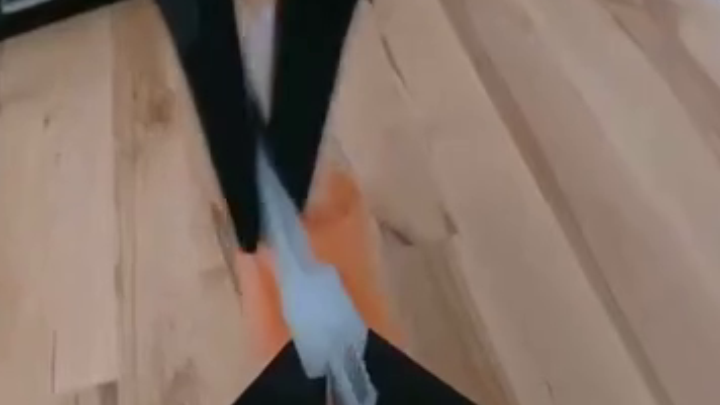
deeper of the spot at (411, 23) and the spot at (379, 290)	spot at (411, 23)
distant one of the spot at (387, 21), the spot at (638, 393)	spot at (387, 21)
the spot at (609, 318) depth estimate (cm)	28.7
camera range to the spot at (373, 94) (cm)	39.1
